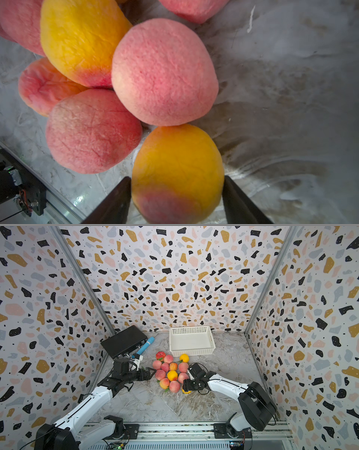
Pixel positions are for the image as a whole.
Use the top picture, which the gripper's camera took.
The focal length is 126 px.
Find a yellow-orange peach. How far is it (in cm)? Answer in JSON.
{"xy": [178, 164], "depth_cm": 7.6}
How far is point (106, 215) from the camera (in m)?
0.06
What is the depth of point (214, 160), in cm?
8.5
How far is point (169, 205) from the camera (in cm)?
7.3
